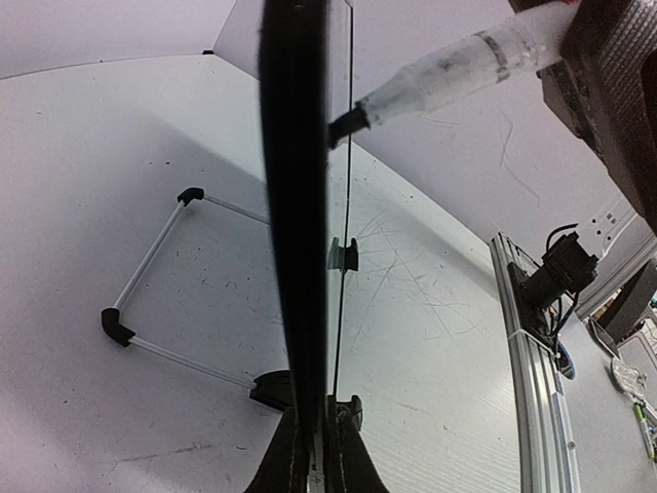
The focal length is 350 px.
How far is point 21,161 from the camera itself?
21.6cm

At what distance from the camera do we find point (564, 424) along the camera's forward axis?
1.039ft

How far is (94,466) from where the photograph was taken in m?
0.121

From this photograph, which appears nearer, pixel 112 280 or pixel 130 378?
pixel 130 378

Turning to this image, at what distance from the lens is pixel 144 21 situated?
0.453 m

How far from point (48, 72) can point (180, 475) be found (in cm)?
46.5

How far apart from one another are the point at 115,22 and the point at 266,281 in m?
0.473

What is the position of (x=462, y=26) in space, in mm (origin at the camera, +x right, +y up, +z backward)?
(268, 401, -534)

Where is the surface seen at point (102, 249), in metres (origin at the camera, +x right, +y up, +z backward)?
(-0.153, -0.006, -0.214)

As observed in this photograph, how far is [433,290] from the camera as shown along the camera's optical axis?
410 millimetres

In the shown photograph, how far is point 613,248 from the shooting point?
60.3cm

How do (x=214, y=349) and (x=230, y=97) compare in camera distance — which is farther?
(x=230, y=97)

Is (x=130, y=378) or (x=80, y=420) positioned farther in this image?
(x=130, y=378)

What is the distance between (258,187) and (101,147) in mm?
172

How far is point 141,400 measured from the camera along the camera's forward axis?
6.34 inches

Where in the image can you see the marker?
(441,77)

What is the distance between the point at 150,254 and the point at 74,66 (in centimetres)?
35.8

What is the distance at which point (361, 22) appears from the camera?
23.22 inches
